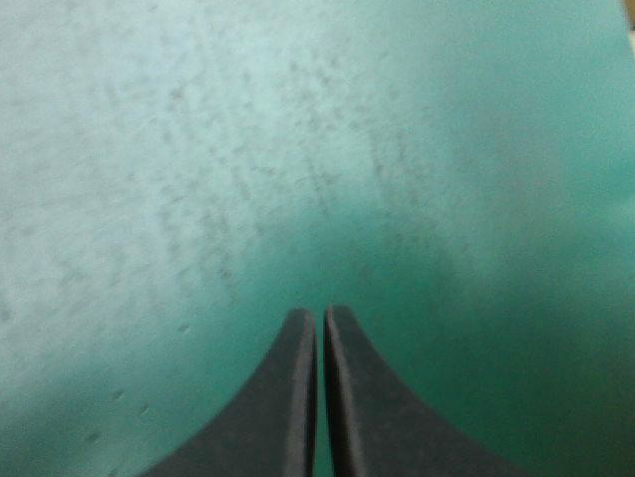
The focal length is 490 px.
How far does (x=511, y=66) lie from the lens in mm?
434

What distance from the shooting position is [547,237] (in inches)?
16.07

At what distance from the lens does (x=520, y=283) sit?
364mm

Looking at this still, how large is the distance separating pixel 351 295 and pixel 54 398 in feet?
0.45

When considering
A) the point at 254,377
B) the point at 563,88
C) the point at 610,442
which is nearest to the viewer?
the point at 254,377

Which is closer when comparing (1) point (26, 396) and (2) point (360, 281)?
(1) point (26, 396)

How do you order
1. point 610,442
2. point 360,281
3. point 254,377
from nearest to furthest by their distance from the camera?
1. point 254,377
2. point 360,281
3. point 610,442

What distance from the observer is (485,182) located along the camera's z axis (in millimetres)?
363

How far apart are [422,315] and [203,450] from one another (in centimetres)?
23.2

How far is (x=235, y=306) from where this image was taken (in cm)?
20.8

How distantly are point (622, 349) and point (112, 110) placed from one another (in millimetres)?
461

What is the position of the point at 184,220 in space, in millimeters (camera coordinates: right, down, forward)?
(-54, -7, 201)

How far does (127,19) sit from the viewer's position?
0.664ft

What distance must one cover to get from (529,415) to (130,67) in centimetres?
31.1

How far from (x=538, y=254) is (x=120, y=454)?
33.1 centimetres

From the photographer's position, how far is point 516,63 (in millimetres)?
442

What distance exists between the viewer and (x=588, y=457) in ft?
1.21

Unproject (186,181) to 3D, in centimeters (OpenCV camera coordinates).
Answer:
(-5.5, -2.4, 20.5)

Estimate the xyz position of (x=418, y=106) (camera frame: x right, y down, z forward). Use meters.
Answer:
(0.067, -0.088, 0.328)

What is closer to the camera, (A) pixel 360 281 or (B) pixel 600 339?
(A) pixel 360 281

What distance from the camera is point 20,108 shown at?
0.17 m

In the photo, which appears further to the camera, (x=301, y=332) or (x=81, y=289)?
(x=81, y=289)

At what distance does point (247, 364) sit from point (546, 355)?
0.824 feet
